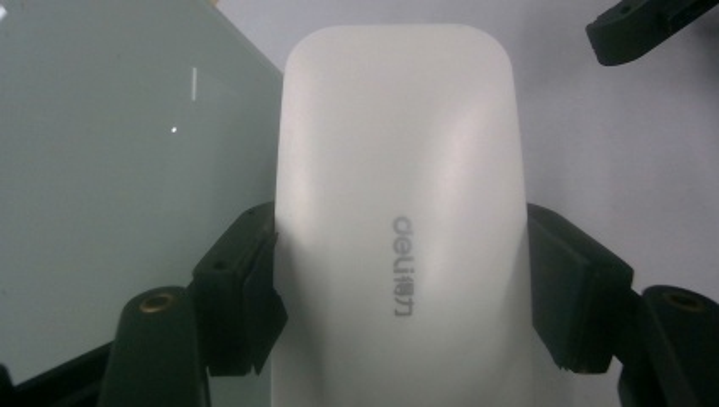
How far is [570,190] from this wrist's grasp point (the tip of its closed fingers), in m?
0.130

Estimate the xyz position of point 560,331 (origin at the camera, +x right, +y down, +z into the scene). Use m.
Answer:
(0.040, 0.025, 0.072)

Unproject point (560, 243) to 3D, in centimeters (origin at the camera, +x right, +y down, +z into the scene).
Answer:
(3.9, 0.8, 7.2)

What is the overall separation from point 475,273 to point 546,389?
4.39 inches

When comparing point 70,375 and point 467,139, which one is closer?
point 70,375

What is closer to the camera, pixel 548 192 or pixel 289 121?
pixel 289 121

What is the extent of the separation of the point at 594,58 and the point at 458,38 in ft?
0.646

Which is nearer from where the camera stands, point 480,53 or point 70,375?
point 70,375

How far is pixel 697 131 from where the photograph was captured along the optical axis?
7.45 inches

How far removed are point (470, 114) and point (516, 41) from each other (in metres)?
0.216

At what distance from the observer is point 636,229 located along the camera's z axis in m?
0.174

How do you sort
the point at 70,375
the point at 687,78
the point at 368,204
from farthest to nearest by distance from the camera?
the point at 687,78 > the point at 368,204 > the point at 70,375

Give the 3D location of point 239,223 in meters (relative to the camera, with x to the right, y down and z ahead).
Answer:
(-0.028, 0.004, 0.085)

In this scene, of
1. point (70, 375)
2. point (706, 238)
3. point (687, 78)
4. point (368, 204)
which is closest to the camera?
point (70, 375)

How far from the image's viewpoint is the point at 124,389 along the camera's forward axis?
47 millimetres

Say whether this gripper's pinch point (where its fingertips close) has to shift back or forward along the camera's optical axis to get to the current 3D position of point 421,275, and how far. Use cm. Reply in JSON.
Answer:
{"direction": "back", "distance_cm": 3.5}

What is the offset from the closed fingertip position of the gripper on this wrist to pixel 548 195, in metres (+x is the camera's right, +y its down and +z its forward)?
(0.091, -0.012, 0.082)

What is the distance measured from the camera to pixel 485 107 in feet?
0.275

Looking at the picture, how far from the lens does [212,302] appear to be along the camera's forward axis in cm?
6.5

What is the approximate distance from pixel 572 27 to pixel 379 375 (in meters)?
0.271

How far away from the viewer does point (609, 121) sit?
20.6cm

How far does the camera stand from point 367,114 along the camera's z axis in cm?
8.4

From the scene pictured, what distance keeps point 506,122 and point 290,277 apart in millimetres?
60

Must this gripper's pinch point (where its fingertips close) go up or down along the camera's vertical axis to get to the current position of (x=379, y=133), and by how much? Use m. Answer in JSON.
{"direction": "up", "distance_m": 0.023}

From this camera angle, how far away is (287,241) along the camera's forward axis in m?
0.081

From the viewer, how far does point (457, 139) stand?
0.082m
